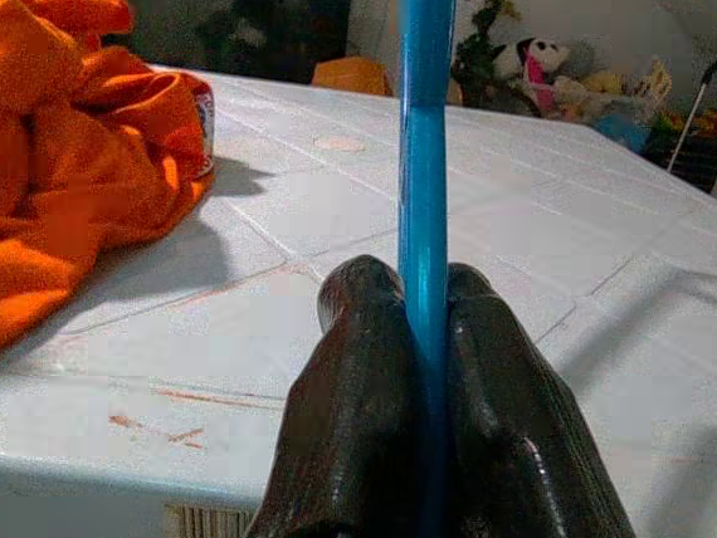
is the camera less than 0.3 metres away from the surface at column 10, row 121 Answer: Yes
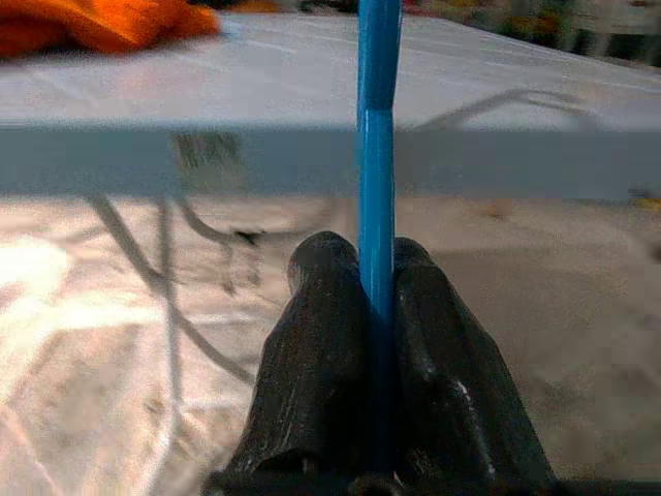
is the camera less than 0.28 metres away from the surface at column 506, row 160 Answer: Yes
